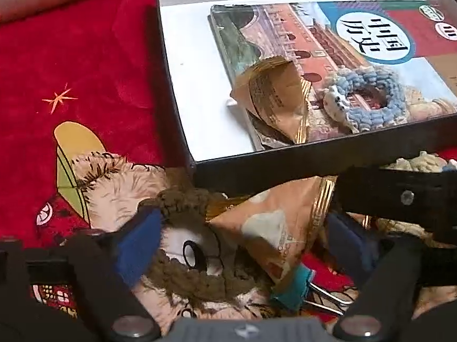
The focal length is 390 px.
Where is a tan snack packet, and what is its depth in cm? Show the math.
Location: (272, 90)
Edges: (262, 121), (297, 72)
Size in the image = √((297 - 262)² + (121 - 72)²) = 60 px
True size ≈ 3.7 cm
Depth = focal length × true size / size in the image = 390 × 3.7 / 60 = 24.1 cm
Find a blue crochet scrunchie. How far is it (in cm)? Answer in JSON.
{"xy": [379, 78], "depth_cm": 27.2}
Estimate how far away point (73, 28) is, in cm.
31.5
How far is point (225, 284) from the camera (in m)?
0.182
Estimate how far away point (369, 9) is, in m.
0.363
